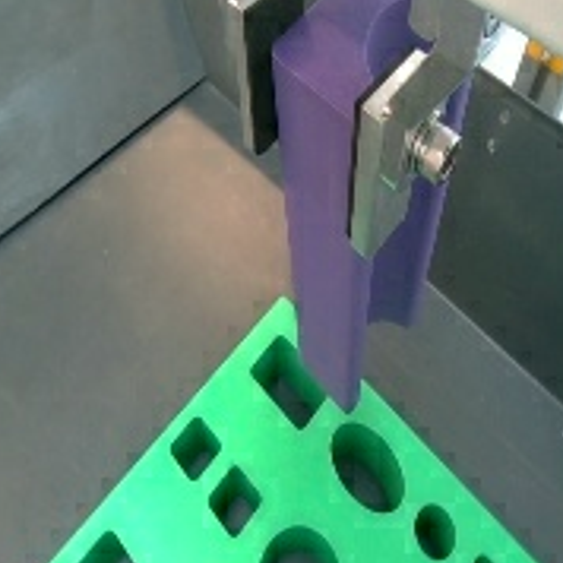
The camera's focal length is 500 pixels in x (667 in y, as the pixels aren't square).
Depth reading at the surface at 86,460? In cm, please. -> approx. 38.7cm
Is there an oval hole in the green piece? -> Yes, the green piece has an oval hole in it.
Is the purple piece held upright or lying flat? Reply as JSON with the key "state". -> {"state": "upright"}
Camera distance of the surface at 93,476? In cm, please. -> approx. 38.2cm
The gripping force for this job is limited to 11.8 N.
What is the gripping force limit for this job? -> 11.8 N
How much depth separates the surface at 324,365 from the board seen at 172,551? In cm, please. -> approx. 8.0cm
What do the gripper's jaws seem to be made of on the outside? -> Shiny metal
